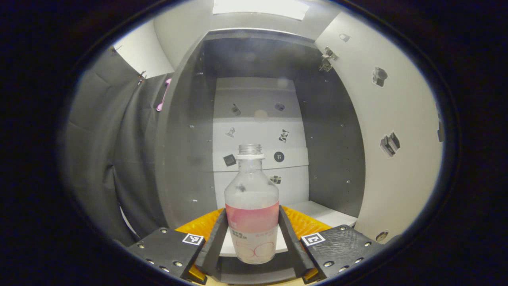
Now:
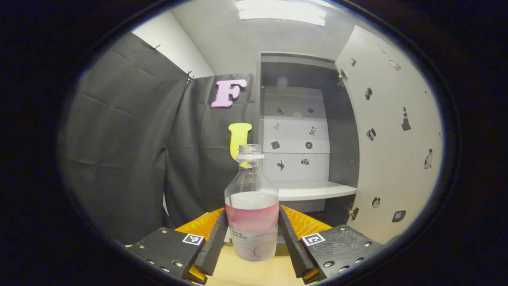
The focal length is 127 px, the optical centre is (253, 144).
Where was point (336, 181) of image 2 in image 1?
[319, 201]
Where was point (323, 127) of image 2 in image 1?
[298, 129]
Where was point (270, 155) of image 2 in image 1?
[224, 174]
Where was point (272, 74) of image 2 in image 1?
[223, 58]
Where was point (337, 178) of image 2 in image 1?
[321, 198]
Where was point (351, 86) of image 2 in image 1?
[345, 68]
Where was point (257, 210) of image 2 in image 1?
moved
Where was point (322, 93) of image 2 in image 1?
[295, 83]
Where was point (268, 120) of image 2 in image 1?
[220, 123]
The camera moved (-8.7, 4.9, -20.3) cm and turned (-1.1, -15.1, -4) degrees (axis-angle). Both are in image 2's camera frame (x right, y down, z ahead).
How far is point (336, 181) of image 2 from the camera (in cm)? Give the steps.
In image 1: (319, 201)
Lens distortion: too large to triangulate
Depth: about 48.3 cm
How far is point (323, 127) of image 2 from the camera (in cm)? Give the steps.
In image 1: (298, 129)
Lens distortion: too large to triangulate
Depth: about 63.7 cm
